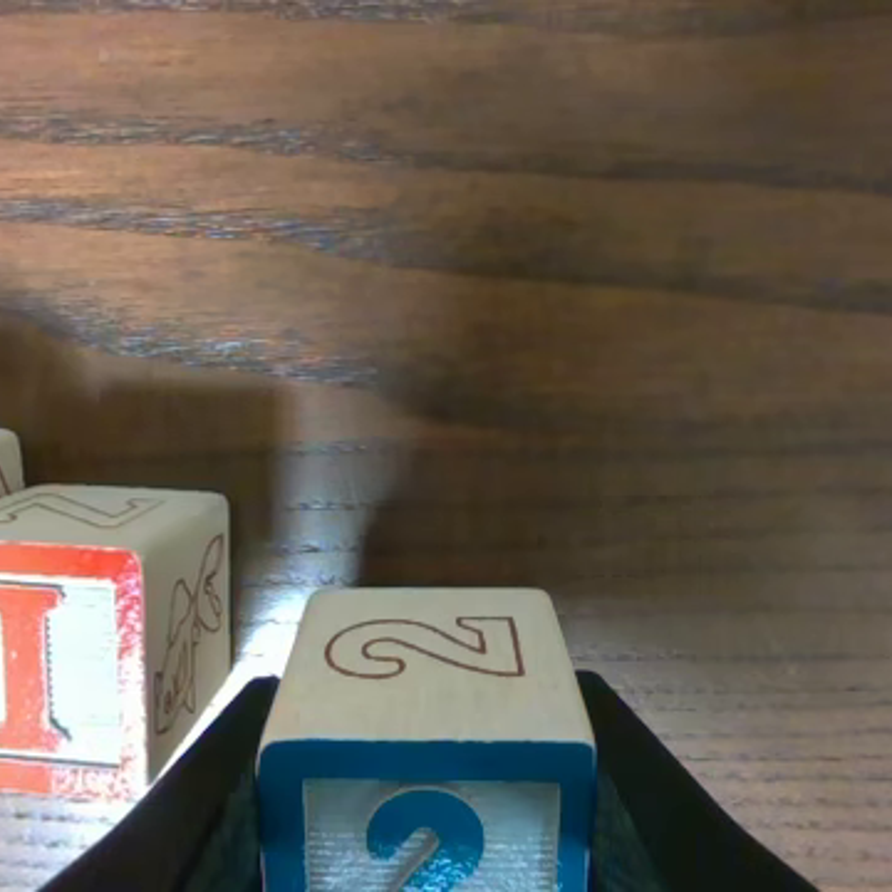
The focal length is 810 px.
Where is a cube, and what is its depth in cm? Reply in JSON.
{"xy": [63, 585], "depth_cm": 8.7}
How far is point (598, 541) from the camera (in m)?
0.112
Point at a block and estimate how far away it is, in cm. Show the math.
Location: (427, 747)
Edges: (263, 740), (593, 740)
Size in the image = 593 − 263 = 330 px
Actual size ≈ 2.9 cm
Distance = focal length × actual size / size in the image = 810 × 2.9 / 330 = 7.1 cm
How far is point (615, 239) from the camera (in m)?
0.106
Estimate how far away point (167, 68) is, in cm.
10.9
